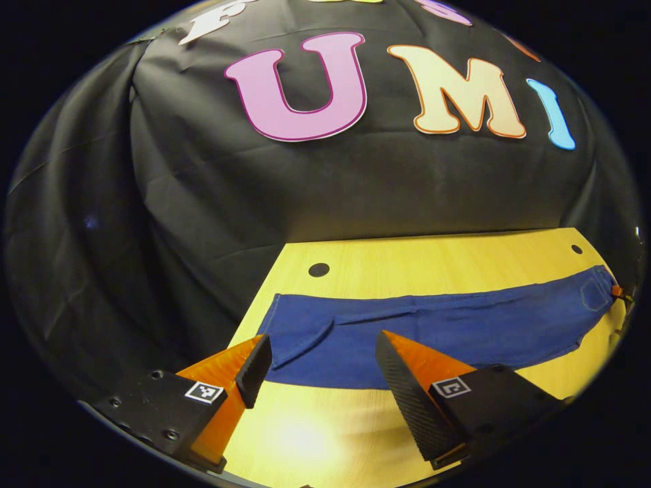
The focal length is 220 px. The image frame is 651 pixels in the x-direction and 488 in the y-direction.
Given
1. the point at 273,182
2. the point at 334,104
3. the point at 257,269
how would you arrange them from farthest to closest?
the point at 257,269
the point at 273,182
the point at 334,104

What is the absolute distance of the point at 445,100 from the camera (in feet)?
1.049

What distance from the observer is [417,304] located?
1.332 feet

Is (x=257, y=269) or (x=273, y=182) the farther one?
(x=257, y=269)

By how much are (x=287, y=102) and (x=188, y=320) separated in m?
0.822

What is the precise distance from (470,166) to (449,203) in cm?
13.1

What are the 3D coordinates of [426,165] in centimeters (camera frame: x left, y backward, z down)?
(-23.6, -44.0, -21.1)

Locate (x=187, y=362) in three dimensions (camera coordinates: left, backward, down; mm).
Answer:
(483, -538, 472)

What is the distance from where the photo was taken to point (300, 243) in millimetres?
667

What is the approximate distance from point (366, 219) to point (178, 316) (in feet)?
2.364

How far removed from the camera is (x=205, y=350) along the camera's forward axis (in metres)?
0.646

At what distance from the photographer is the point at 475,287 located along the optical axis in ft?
1.316

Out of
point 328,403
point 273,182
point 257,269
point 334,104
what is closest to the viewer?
point 328,403

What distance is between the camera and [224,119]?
399 mm

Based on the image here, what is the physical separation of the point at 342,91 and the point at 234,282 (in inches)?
30.84

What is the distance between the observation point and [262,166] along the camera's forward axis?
1.608 feet

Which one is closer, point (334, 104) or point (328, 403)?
point (328, 403)

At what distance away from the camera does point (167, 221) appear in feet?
1.882

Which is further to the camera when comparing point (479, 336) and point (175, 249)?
point (175, 249)

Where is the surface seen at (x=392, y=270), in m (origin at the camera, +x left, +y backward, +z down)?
(-0.165, -0.510, 0.072)

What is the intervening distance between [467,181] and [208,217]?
738mm

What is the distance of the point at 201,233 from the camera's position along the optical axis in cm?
62.8

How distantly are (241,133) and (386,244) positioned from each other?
50.7cm
